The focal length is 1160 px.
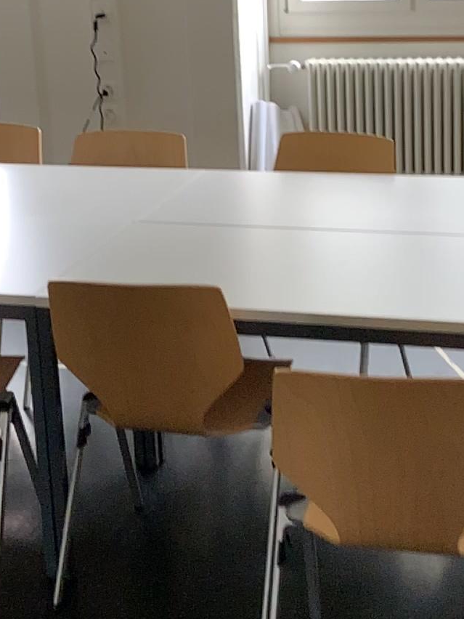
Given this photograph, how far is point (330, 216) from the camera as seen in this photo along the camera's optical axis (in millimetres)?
3097

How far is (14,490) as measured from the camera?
3.25 meters

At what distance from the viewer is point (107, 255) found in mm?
3030

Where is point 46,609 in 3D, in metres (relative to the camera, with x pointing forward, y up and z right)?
(2.80, -0.68, -0.42)

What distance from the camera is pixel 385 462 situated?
2062 mm

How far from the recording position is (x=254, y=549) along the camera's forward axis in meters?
2.97

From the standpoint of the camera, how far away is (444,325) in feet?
7.86

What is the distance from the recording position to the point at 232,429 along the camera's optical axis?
8.92ft

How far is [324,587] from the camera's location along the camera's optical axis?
2.75 metres

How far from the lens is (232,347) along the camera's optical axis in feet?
8.42

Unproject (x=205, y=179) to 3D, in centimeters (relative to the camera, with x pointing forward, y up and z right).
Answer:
(352, 40, -8)
